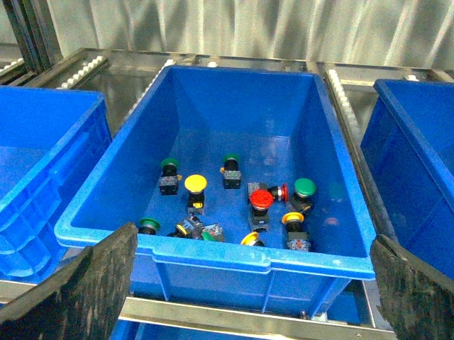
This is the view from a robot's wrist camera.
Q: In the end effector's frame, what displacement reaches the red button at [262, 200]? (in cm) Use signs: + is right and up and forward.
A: 5.4, -21.6, 32.7
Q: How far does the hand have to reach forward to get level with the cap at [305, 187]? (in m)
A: 0.355
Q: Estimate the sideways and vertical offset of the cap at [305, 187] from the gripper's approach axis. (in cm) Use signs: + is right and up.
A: 13.4, -20.8
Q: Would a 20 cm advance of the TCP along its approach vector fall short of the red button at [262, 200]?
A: yes
